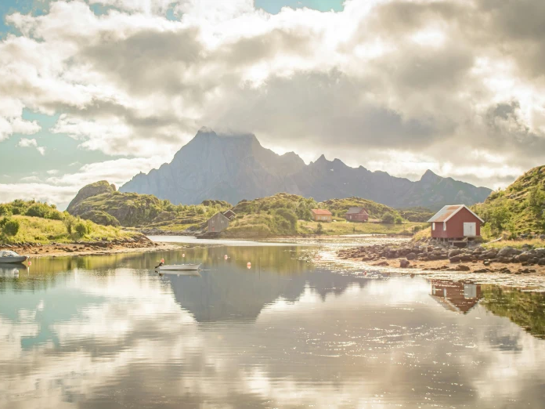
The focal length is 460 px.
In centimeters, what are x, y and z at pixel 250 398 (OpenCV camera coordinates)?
(-74, 664, 1568)

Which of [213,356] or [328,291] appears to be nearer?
[213,356]

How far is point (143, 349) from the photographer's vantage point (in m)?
21.9

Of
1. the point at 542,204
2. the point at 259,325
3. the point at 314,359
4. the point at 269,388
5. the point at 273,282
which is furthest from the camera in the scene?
the point at 542,204

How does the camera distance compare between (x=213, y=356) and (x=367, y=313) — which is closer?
(x=213, y=356)

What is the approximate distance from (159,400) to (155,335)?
985 centimetres

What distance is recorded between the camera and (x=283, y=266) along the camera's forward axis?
67.8 meters

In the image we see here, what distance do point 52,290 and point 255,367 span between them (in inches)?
1199

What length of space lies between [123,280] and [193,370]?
33.7m

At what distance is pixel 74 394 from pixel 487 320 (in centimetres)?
2335

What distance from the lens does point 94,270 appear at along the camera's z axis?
197ft

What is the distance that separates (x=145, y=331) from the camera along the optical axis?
84.3 ft

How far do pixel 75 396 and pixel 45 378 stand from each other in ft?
8.99

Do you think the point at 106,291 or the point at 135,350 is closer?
the point at 135,350

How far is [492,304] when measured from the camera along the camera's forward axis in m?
32.8

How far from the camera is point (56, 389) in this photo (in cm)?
1645

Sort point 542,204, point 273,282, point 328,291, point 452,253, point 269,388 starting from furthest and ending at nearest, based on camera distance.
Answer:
point 542,204 → point 452,253 → point 273,282 → point 328,291 → point 269,388

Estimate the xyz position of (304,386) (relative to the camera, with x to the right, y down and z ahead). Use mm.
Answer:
(1188, 6675, 16804)

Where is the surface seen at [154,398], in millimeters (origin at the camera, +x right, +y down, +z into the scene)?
(-4004, 6586, 15483)

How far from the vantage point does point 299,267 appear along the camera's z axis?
66.1 meters

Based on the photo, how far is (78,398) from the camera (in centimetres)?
1560

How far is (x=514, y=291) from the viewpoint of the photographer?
38684mm

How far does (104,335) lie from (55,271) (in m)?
38.9
